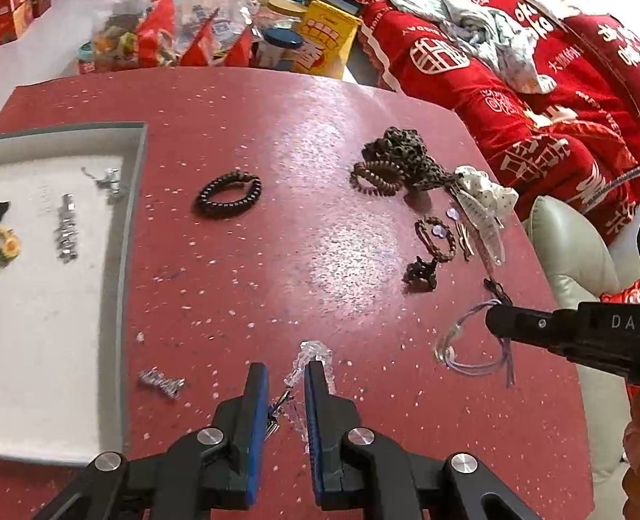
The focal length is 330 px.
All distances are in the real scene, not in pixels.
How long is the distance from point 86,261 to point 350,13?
0.827 m

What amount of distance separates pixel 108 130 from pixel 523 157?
3.550 ft

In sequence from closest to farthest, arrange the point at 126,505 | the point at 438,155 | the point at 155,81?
1. the point at 126,505
2. the point at 155,81
3. the point at 438,155

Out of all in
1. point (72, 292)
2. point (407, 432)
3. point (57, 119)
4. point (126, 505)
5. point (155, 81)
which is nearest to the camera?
point (126, 505)

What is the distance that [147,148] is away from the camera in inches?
11.62

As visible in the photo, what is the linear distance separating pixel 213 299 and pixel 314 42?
731 mm

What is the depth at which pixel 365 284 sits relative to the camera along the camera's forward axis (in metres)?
0.304

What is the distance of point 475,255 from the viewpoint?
387 mm

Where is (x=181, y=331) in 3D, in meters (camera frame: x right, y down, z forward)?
(-0.101, 0.052, 0.226)

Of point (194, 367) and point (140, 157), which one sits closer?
point (194, 367)

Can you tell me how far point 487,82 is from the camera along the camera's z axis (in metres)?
1.071

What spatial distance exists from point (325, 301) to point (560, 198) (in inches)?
35.71

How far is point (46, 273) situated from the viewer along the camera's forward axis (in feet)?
0.653

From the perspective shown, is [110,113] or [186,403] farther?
[110,113]

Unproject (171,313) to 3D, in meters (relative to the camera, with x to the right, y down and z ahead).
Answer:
(-0.111, 0.039, 0.229)

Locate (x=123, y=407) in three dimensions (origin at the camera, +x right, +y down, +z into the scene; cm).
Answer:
(-12.5, 9.3, 17.1)

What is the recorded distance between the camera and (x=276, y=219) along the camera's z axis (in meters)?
0.305

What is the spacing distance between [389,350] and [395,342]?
1.1 centimetres

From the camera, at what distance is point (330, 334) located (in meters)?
0.267

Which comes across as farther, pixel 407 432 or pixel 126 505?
pixel 407 432

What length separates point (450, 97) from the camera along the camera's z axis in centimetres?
113.6

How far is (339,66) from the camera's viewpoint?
0.744 meters

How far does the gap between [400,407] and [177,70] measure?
47.9 cm
